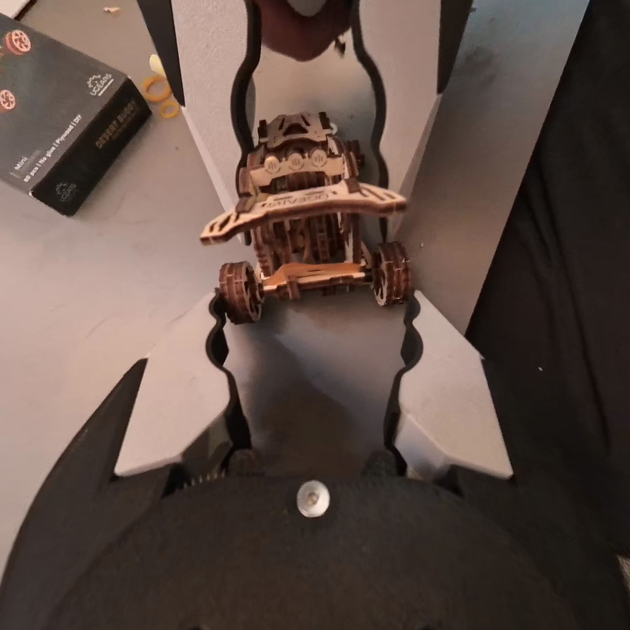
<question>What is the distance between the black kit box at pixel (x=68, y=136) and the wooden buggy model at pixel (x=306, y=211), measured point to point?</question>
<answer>About 17.3 cm.</answer>
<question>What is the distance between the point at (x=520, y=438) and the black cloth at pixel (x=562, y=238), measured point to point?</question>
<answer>About 15.2 cm.</answer>
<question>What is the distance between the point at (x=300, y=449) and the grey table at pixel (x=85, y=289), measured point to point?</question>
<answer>About 15.8 cm.</answer>
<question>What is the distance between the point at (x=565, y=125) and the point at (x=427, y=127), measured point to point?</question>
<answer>About 14.1 cm.</answer>
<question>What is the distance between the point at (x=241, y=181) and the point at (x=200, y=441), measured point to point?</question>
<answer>About 8.7 cm.</answer>
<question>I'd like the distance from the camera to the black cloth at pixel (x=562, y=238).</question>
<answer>About 15.4 cm.</answer>
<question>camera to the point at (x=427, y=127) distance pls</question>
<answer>About 10.4 cm.</answer>
